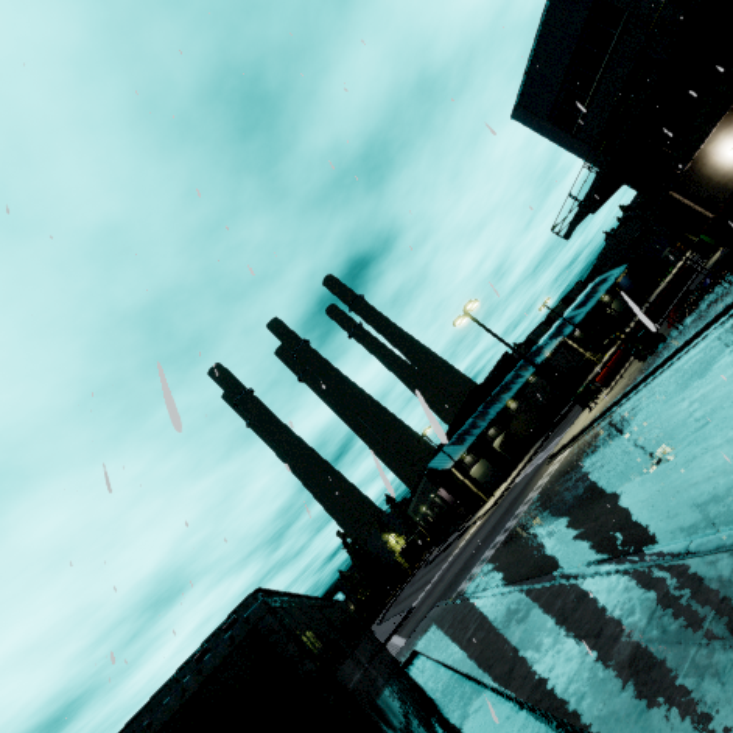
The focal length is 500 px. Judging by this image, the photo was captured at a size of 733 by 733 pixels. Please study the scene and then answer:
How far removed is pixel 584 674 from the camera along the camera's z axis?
7.02m

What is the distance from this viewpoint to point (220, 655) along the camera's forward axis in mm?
4290

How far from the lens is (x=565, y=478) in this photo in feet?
73.5

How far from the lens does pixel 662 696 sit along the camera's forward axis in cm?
518

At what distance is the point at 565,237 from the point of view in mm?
29675

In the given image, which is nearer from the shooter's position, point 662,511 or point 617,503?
point 662,511

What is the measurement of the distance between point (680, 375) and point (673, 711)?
14.3 metres

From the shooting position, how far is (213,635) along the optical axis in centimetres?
440

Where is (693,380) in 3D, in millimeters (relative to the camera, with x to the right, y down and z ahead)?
(9808, 387, 14543)

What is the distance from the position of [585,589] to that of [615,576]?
1.02 m

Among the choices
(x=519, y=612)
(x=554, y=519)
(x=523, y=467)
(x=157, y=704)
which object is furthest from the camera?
(x=523, y=467)

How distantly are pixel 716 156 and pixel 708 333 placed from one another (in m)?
12.5

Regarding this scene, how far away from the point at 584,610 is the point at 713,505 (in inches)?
109

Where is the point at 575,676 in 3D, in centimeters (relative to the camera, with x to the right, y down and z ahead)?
(299, 438, 725)

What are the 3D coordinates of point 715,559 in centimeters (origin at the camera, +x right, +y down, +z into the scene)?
(428, 234, 607)

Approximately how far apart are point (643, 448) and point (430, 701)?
9284mm

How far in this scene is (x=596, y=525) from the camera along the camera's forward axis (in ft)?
41.9

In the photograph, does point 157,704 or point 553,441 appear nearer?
point 157,704

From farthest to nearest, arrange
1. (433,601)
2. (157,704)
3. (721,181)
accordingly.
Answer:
(433,601), (721,181), (157,704)

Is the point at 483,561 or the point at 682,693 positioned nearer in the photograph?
the point at 682,693

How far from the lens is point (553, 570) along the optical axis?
1339 centimetres

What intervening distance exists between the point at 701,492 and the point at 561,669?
3.80 metres

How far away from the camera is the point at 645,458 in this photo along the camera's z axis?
13197 millimetres
